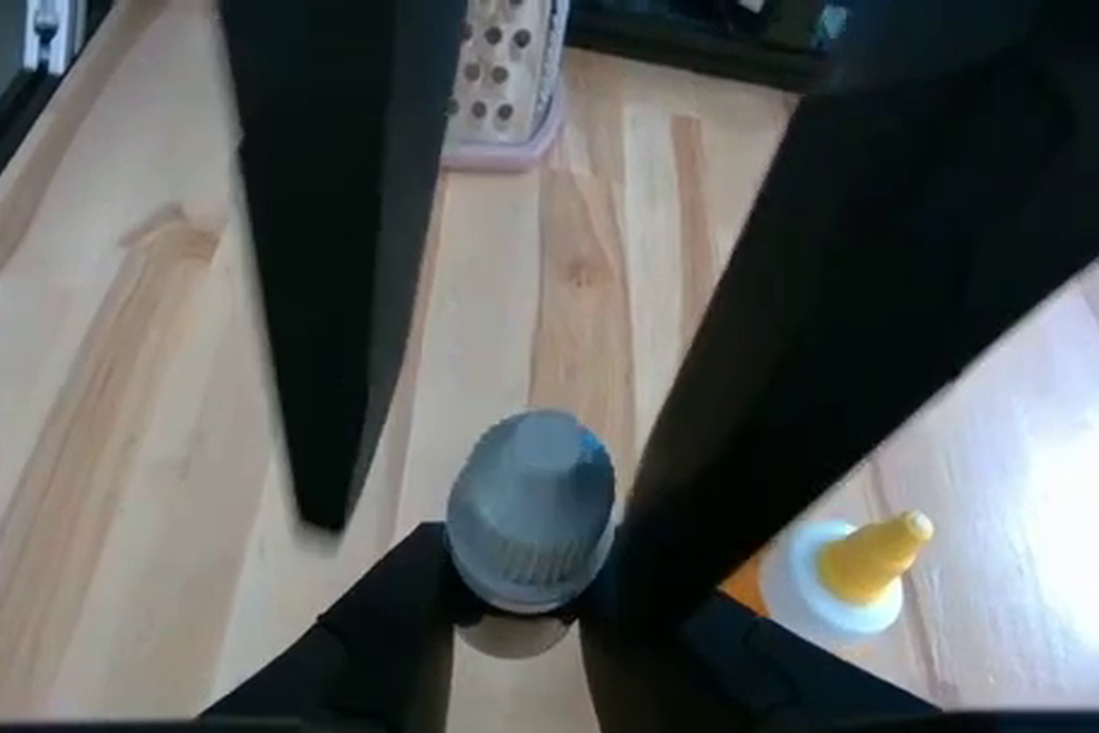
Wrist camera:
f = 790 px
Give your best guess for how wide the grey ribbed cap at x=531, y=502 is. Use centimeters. roughly 1.6 cm
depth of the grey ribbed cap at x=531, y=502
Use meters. The camera is 0.076 m from the grey ribbed cap at x=531, y=502.
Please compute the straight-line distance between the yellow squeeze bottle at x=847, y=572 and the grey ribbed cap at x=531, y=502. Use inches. About 4.8 in, straight-line.
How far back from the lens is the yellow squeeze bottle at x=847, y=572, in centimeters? Roughly 16.7 cm from the viewpoint.
